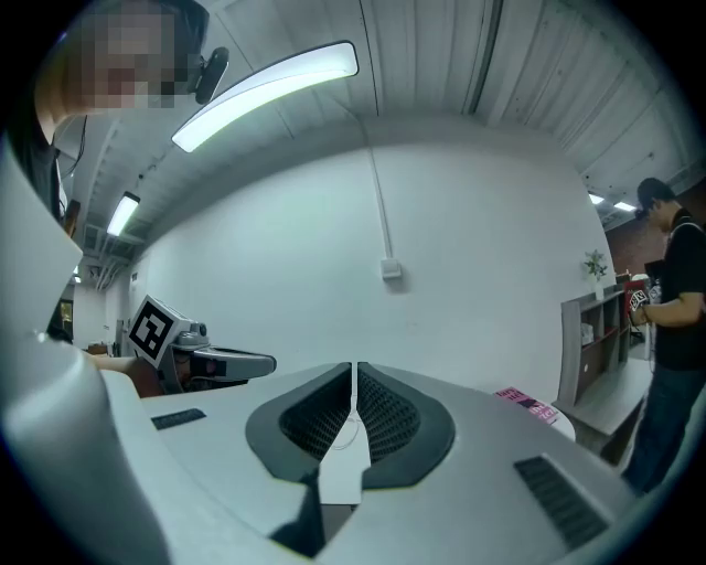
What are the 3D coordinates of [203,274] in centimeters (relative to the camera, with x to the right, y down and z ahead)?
(-116.8, -5.7, 103.7)

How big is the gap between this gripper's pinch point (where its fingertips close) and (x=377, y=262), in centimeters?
72.7

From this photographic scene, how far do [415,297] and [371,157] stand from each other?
89.5 centimetres

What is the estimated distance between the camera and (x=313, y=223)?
90.5 cm

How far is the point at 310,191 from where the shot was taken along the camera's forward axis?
0.946 m

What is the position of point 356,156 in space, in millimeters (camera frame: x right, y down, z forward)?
(19, -812, 931)

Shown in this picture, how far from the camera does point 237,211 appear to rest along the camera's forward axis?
1.051 meters

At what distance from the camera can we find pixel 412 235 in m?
0.796

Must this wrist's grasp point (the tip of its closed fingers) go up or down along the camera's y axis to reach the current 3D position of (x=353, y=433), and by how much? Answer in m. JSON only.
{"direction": "down", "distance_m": 0.443}

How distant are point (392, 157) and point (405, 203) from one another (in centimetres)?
36.4

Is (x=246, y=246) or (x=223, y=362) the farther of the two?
(x=246, y=246)

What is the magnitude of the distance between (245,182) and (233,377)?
149.8 cm

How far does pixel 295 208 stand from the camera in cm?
94.7

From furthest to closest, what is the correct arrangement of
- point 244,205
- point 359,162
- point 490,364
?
1. point 244,205
2. point 359,162
3. point 490,364

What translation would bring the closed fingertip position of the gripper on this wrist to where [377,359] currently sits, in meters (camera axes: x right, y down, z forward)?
(0.119, 0.313, 0.632)

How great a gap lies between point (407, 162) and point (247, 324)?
4.536 feet

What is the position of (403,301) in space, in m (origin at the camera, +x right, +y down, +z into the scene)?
(0.230, 0.095, 0.759)

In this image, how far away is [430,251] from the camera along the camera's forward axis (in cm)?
76.8

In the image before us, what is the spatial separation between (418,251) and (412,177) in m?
0.459

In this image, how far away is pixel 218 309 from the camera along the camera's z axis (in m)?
0.957

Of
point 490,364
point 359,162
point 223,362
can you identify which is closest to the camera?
point 223,362

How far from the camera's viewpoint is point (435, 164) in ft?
2.722

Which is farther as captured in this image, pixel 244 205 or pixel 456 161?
pixel 244 205

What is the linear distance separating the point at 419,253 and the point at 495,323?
0.522 meters

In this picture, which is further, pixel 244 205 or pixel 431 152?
pixel 244 205

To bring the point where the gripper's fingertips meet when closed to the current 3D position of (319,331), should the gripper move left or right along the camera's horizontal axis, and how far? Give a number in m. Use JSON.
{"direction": "left", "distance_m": 0.167}

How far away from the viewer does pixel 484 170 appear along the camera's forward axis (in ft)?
2.525
